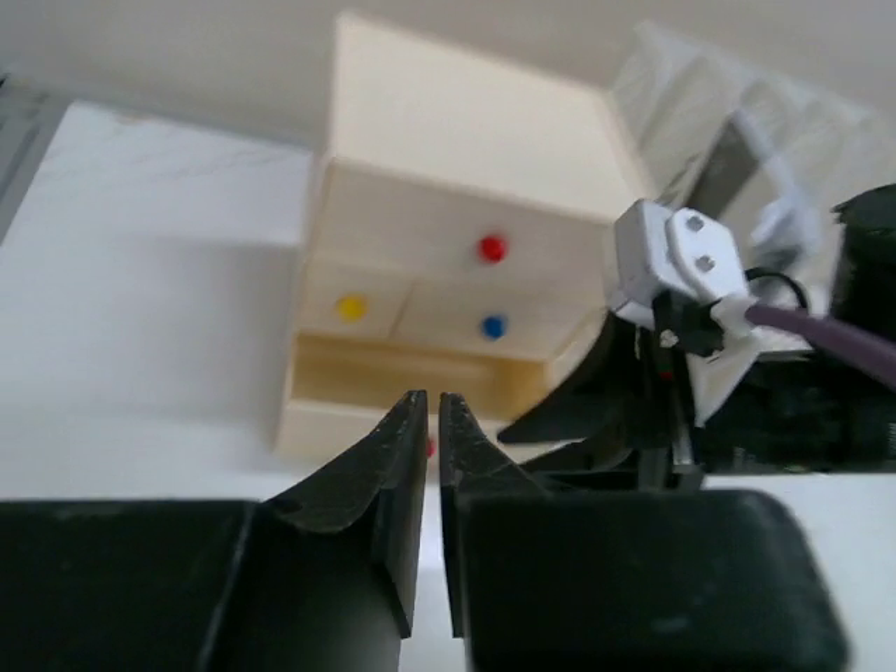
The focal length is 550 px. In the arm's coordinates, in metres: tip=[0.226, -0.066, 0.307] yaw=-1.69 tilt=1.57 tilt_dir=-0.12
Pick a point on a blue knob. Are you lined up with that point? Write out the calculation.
Blue knob: at (496, 322)
Where the gripper would land, going straight down: (295, 631)
Offset right in the image ≈ 0.105 m
Offset up in the image ≈ 0.203 m
Image right, in the arm's axes = (cos(yaw), sin(yaw)) = (cos(-1.69), sin(-1.69)) = (-0.119, -0.993)
Image up, in the arm's axes = (-sin(yaw), cos(yaw)) = (0.993, -0.119)
Move = offset right * image right + offset up * image up = 0.105 * (-0.119, -0.993) + 0.203 * (0.993, -0.119) = (0.189, -0.128) m
New position = tip + move = (0.226, -0.066) + (0.189, -0.128) = (0.415, -0.194) m
Length of the move = sqrt(0.189^2 + (-0.128)^2) = 0.228 m
Lined up (within 0.02 m)? 0.228 >= 0.02, so no
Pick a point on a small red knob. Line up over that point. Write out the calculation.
Small red knob: at (493, 245)
Where the gripper would land, going straight down: (295, 631)
Offset right in the image ≈ 0.069 m
Offset up in the image ≈ 0.193 m
Image right, in the arm's axes = (cos(yaw), sin(yaw)) = (cos(-1.69), sin(-1.69)) = (-0.119, -0.993)
Image up, in the arm's axes = (-sin(yaw), cos(yaw)) = (0.993, -0.119)
Move = offset right * image right + offset up * image up = 0.069 * (-0.119, -0.993) + 0.193 * (0.993, -0.119) = (0.183, -0.091) m
New position = tip + move = (0.226, -0.066) + (0.183, -0.091) = (0.409, -0.157) m
Length of the move = sqrt(0.183^2 + (-0.091)^2) = 0.204 m
Lined up to begin with (within 0.02 m)? 0.204 >= 0.02, so no
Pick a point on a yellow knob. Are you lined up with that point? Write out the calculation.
Yellow knob: at (353, 304)
Where the gripper would land, going straight down: (295, 631)
Offset right in the image ≈ -0.006 m, after correcting for the viewing angle (in raw pixels, the point is right of the landing spot)
Offset up in the image ≈ 0.189 m
Image right, in the arm's axes = (cos(yaw), sin(yaw)) = (cos(-1.69), sin(-1.69)) = (-0.119, -0.993)
Image up, in the arm's axes = (-sin(yaw), cos(yaw)) = (0.993, -0.119)
Move = offset right * image right + offset up * image up = -0.006 * (-0.119, -0.993) + 0.189 * (0.993, -0.119) = (0.188, -0.017) m
New position = tip + move = (0.226, -0.066) + (0.188, -0.017) = (0.414, -0.083) m
Length of the move = sqrt(0.188^2 + (-0.017)^2) = 0.189 m
Lined up (within 0.02 m)? 0.189 >= 0.02, so no
